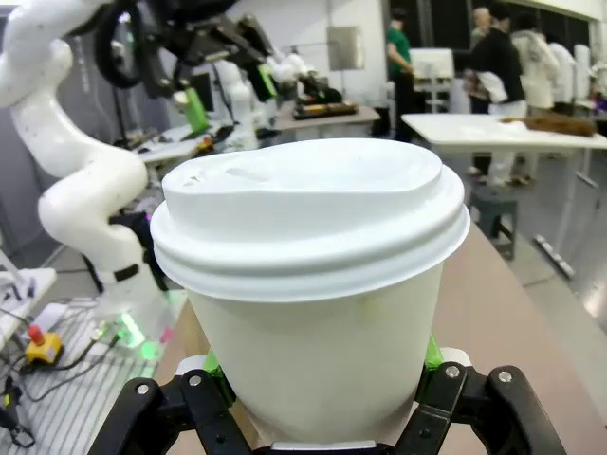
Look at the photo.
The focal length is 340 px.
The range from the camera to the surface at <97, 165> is 22 inches.
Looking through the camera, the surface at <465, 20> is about 204 inches away.
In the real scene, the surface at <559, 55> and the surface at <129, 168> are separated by 175 inches, point to point.
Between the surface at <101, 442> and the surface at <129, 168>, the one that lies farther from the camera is the surface at <129, 168>.
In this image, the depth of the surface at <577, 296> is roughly 61 inches.
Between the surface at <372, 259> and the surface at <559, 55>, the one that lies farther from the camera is the surface at <559, 55>.
